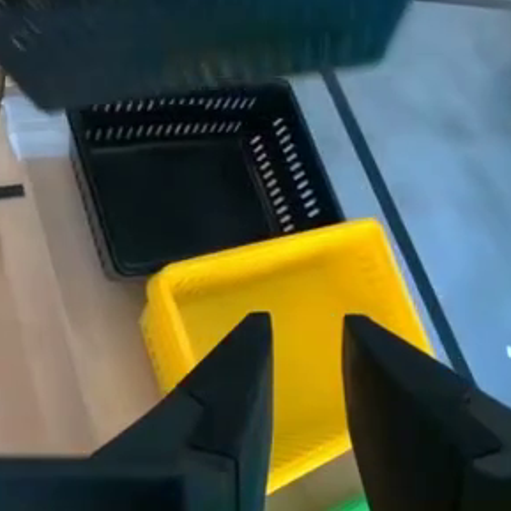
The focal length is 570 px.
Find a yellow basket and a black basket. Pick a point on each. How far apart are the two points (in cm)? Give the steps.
Yellow basket: at (313, 276), depth ≈ 35.1 cm
Black basket: at (197, 163), depth ≈ 39.8 cm
Difference in the image plane ≈ 10.8 cm
Depth difference = 39.8 - 35.1 = 4.7 cm
Straight-line distance = √(difference in the image plane² + depth difference²) = √(10.8² + 4.7²) = 11.8 cm
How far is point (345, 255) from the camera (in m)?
0.353
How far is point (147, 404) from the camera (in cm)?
47.0
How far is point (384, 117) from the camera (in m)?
2.108
